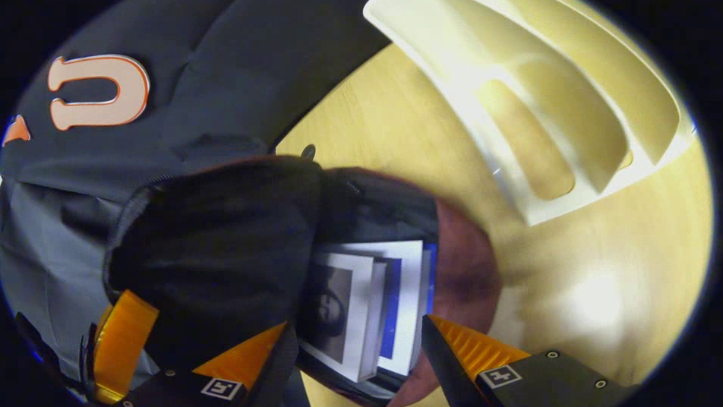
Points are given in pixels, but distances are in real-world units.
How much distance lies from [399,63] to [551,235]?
0.40 m

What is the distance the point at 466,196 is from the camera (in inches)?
10.29

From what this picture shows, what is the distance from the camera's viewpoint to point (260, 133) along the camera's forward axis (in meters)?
0.51

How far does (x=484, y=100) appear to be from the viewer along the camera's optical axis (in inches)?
9.60

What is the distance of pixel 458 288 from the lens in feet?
0.66

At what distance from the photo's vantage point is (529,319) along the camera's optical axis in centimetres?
16.8

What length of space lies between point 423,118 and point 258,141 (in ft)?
1.29

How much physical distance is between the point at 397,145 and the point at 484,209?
168 mm

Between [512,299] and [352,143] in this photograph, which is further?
[352,143]

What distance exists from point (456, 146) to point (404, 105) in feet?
0.42

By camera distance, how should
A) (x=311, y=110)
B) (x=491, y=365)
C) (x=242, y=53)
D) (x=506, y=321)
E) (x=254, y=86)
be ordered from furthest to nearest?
(x=311, y=110)
(x=254, y=86)
(x=242, y=53)
(x=506, y=321)
(x=491, y=365)

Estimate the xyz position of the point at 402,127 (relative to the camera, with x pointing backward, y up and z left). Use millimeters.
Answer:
(-349, 128, -62)

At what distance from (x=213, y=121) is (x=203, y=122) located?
0.02 metres

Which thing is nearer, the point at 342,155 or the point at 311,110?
the point at 342,155

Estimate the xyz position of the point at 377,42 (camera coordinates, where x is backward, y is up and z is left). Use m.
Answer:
(-0.390, 0.364, -0.038)

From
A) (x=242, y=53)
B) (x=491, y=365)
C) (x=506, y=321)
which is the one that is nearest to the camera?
(x=491, y=365)

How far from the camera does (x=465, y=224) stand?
21.7 centimetres

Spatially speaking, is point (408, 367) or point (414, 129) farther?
point (414, 129)

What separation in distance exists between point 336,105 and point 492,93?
33.0 centimetres

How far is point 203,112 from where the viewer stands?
1.232ft

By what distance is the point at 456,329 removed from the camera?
11.5cm

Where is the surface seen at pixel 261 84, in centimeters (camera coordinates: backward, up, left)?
(-40.2, 26.9, 18.9)

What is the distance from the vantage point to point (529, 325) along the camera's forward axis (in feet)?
0.54
